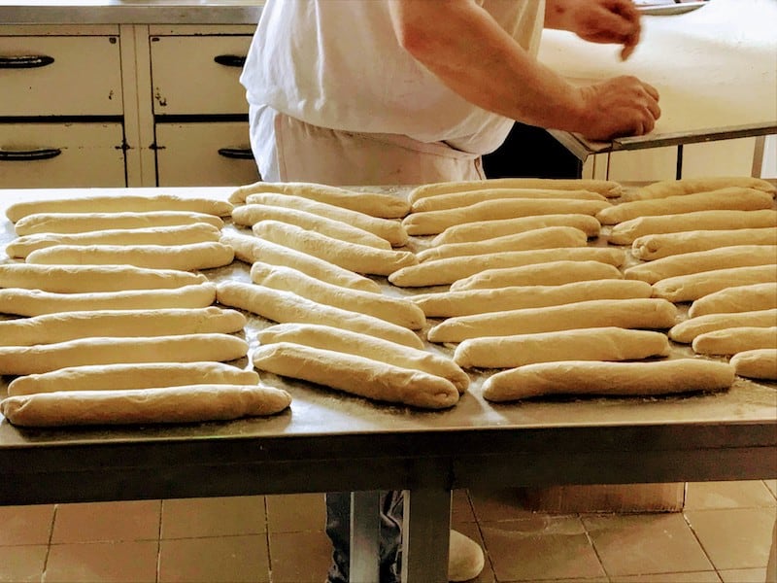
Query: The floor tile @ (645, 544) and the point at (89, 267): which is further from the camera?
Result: The floor tile @ (645, 544).
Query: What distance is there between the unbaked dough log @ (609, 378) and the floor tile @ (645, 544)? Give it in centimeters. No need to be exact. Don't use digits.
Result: One hundred thirty-four centimetres.
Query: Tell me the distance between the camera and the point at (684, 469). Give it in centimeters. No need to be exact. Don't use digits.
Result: Two hundred fifty-one centimetres.
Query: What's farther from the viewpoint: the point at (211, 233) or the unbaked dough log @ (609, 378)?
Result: The point at (211, 233).
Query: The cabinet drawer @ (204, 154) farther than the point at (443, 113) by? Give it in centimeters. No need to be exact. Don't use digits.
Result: One hundred twenty-eight centimetres.
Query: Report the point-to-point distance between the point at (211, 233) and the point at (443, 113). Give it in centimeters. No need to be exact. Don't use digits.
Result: Sixty centimetres.
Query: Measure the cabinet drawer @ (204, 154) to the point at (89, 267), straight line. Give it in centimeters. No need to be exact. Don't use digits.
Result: One hundred seventy-eight centimetres.
